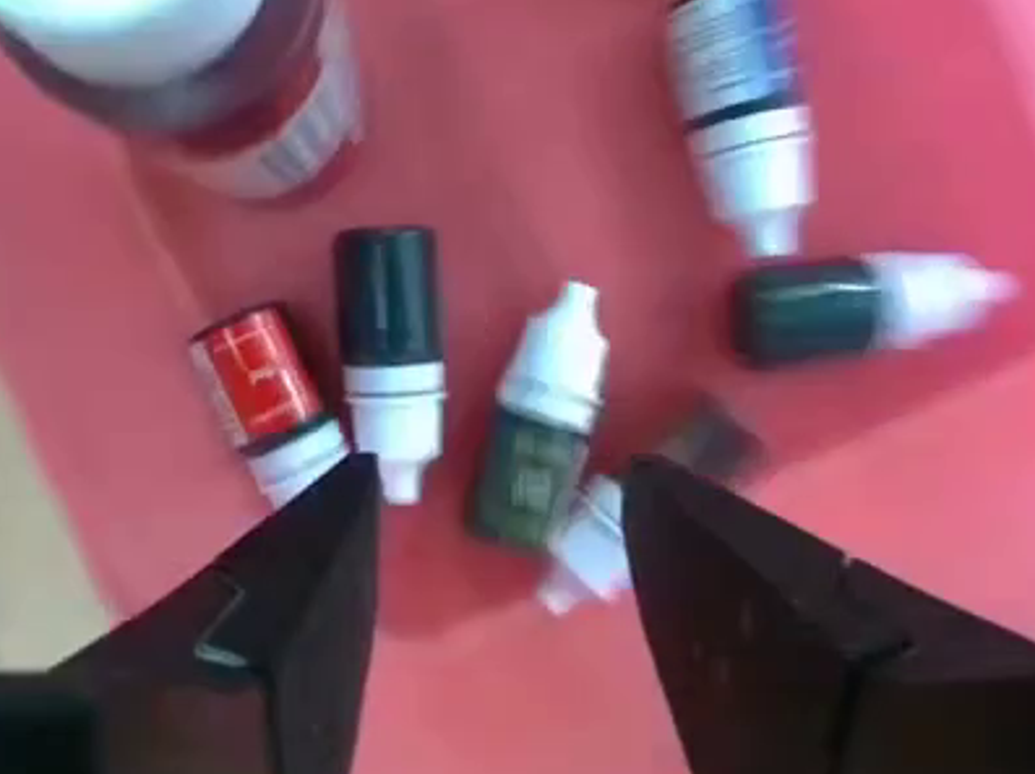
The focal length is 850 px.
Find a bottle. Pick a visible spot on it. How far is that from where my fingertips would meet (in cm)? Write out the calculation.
Where the fingertips would meet: at (522, 502), depth ≈ 10.9 cm
Bottle: at (556, 371), depth ≈ 15.2 cm
Forward = object depth - fingertip depth = 15.2 - 10.9 = 4.3 cm
Right of the fingertips ≈ 1.0 cm
Down from the fingertips ≈ -1.6 cm
Distance = √(forward² + right² + down²) = √(4.3² + 1.0² + (-1.6)²) = 4.7 cm
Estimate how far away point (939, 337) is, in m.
0.166
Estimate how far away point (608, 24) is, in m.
0.161
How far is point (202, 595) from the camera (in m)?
0.069
